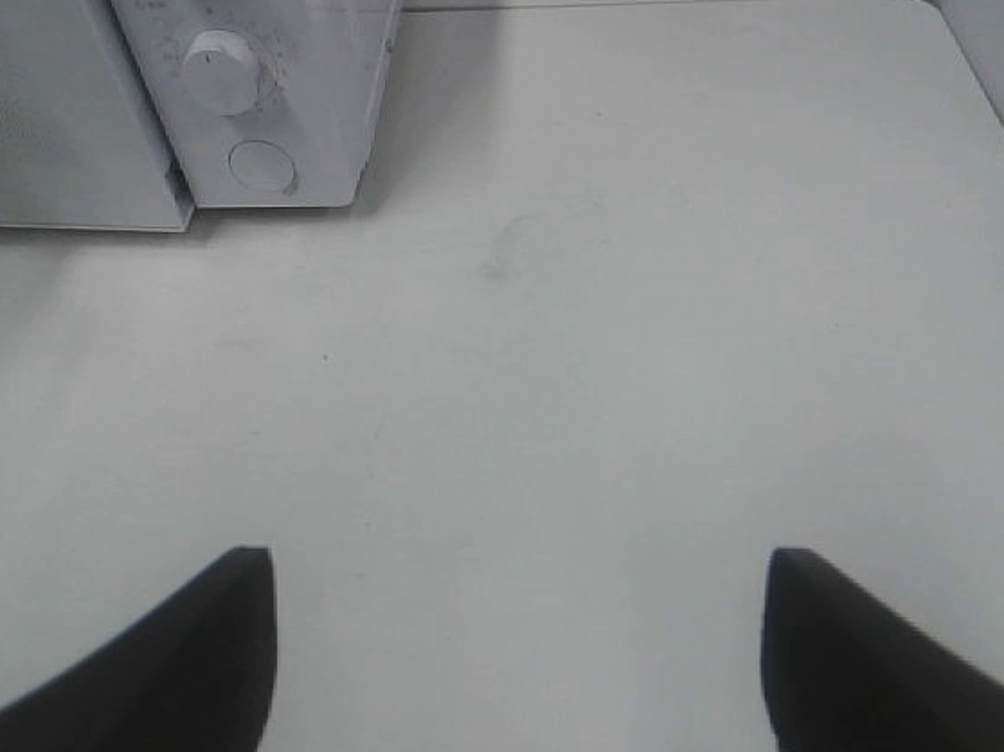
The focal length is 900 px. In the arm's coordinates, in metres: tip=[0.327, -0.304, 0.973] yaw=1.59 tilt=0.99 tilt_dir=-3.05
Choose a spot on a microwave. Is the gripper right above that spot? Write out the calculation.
Microwave: at (286, 85)
Spot straight below the gripper: below the image
Gap right in the image ~ -0.129 m
Gap up in the image ~ 0.342 m
Image right, in the arm's axes = (cos(yaw), sin(yaw)) = (cos(1.59), sin(1.59)) = (-0.019, 1.000)
Image up, in the arm's axes = (-sin(yaw), cos(yaw)) = (-1.000, -0.019)
Move = gap right * image right + gap up * image up = -0.129 * (-0.019, 1.000) + 0.342 * (-1.000, -0.019) = (-0.340, -0.135) m
New position = tip + move = (0.327, -0.304) + (-0.340, -0.135) = (-0.013, -0.439) m
Length of the move = sqrt((-0.340)**2 + (-0.135)**2) = 0.366 m
Lined up (within 0.02 m)? 0.366 >= 0.02, so no
